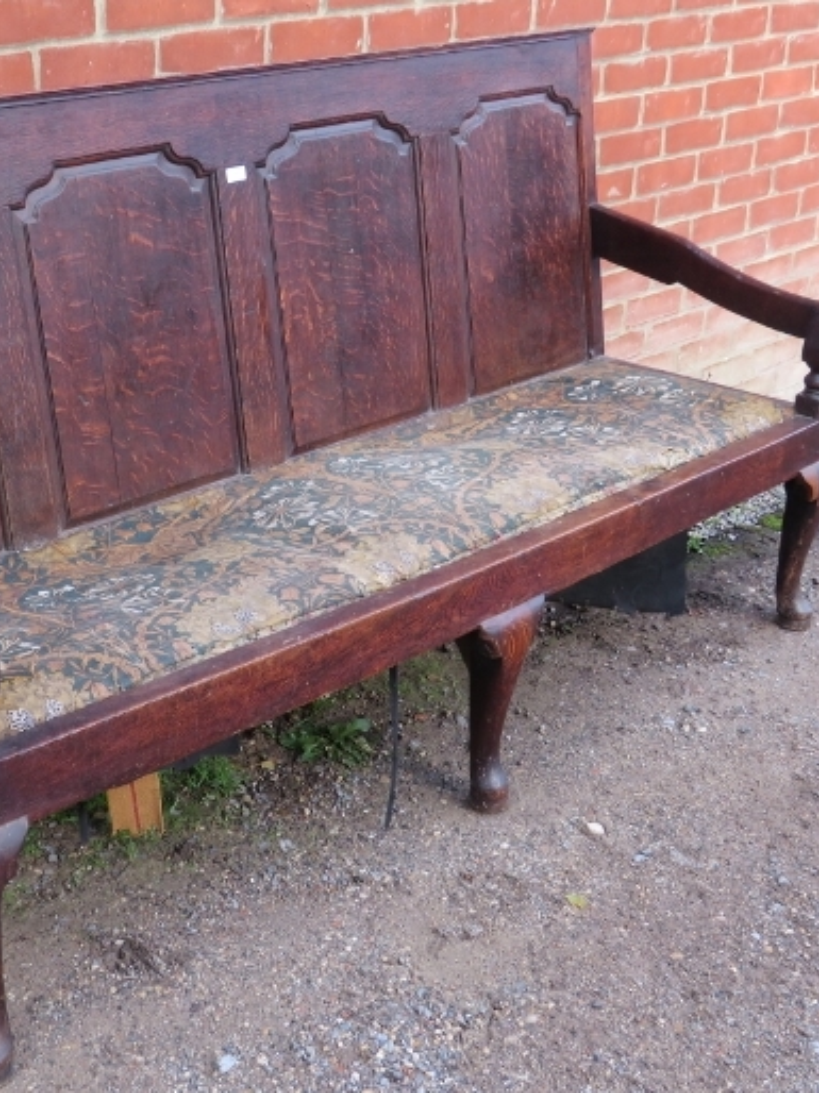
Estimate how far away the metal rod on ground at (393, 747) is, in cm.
288.7
